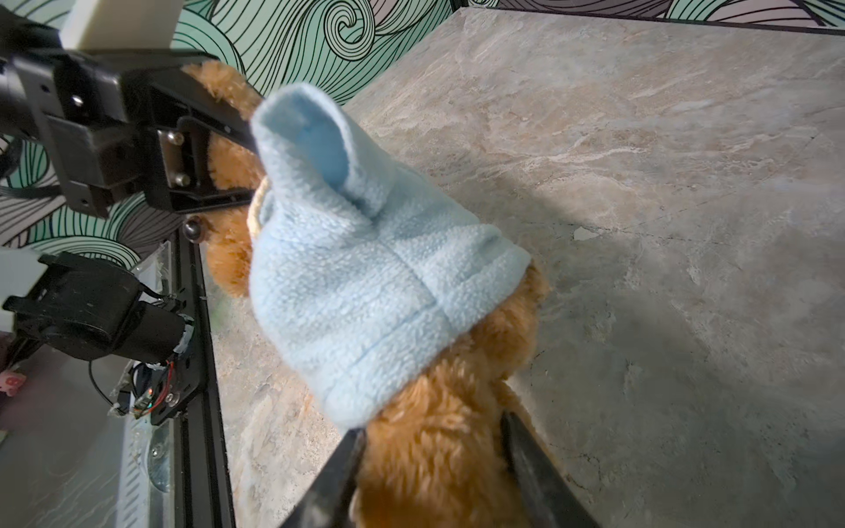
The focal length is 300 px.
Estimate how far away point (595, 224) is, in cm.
28.1
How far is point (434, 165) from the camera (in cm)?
41.5
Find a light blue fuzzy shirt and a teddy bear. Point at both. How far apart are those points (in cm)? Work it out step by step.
Light blue fuzzy shirt: pixel (380, 272), depth: about 8.6 cm
Teddy bear: pixel (435, 477), depth: about 7.1 cm
Difference across the image: about 4.8 cm
Depth difference = 8.6 - 7.1 = 1.5 cm
Total distance = sqrt(difference across the image^2 + depth difference^2) = sqrt(4.8^2 + 1.5^2) = 5.0 cm
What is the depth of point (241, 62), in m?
0.54
